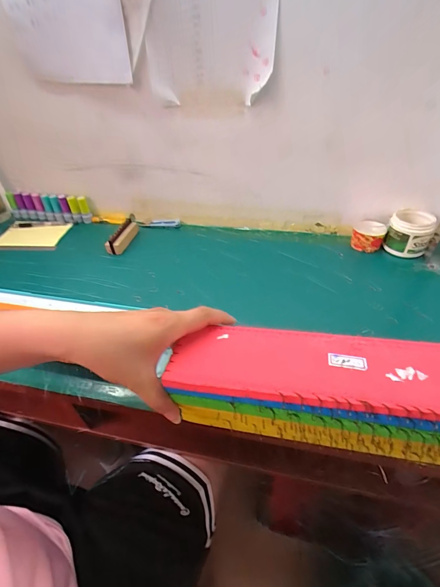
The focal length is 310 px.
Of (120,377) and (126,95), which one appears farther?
(126,95)

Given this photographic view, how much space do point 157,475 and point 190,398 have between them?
0.263m

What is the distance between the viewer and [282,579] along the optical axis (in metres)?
0.783

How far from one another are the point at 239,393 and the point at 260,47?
521 mm

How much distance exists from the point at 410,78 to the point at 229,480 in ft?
3.131

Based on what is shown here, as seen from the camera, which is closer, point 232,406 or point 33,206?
point 232,406

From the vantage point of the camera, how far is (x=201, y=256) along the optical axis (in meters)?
0.604

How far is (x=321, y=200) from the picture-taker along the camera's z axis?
0.654 m

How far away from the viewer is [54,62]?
596 millimetres

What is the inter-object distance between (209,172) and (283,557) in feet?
3.164

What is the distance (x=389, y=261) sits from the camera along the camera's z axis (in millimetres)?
570

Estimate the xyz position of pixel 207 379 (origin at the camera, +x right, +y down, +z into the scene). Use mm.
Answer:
(-11, 81, 286)

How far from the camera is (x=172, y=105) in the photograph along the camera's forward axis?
0.556 m

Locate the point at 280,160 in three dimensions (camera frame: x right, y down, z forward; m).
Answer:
(0.118, -0.261, 0.599)

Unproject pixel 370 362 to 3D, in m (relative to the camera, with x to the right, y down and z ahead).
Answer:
(0.143, 0.065, 0.291)

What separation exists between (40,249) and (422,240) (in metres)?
0.752

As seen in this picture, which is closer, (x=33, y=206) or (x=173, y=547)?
(x=173, y=547)

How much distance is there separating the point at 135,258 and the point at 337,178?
44.2cm

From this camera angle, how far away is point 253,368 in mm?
293

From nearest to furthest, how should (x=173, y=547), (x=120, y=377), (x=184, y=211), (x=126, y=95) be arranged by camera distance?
(x=120, y=377) → (x=173, y=547) → (x=126, y=95) → (x=184, y=211)

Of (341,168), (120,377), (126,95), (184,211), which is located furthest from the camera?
(184,211)

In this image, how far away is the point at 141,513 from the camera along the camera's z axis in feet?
1.425

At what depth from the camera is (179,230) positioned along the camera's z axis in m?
0.699
